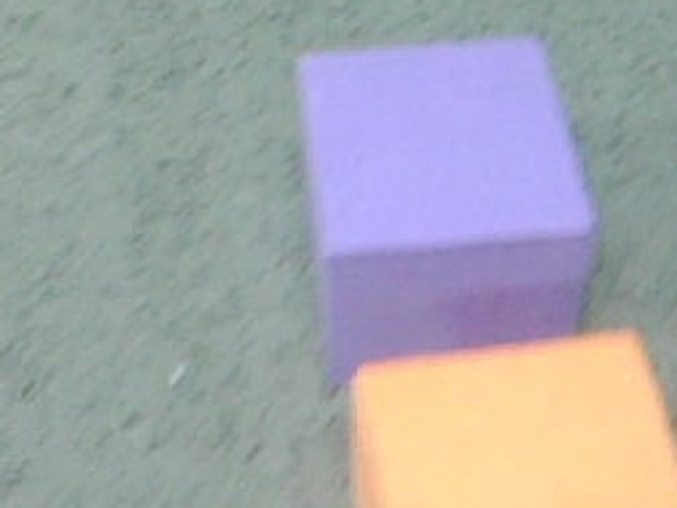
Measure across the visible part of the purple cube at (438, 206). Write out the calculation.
Actual span ≈ 6.1 cm
Opposite edges: (312, 220), (587, 190)
Apparent span = sqrt((587 - 312)^2 + (220 - 190)^2) = 277 px
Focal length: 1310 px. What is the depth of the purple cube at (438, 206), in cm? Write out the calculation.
Depth = focal length * actual span / apparent span = 1310 * 6.1 / 277 = 28.8 cm
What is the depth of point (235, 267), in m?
0.351
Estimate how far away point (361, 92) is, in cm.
31.2
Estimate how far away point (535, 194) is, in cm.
29.2
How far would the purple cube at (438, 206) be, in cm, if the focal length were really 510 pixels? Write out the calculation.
Depth = focal length * actual span / apparent span = 510 * 6.1 / 277 = 11.2 cm
